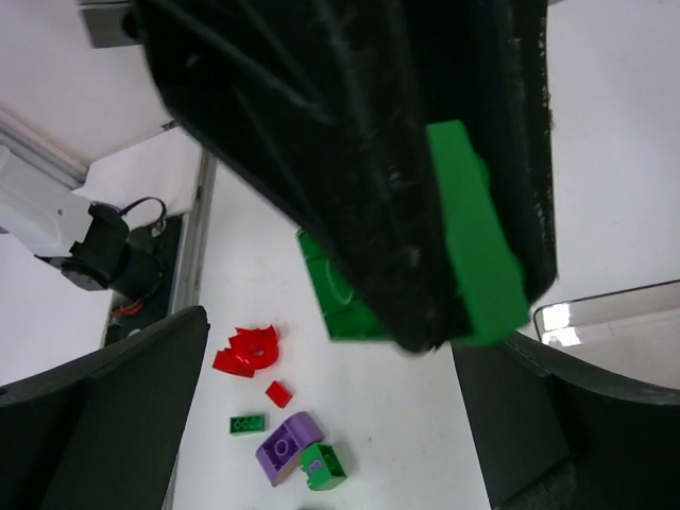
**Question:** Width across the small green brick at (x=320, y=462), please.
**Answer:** 2.8 centimetres

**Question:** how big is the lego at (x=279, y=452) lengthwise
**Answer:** 6.0 centimetres

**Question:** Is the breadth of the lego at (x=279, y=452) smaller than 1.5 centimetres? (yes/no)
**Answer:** no

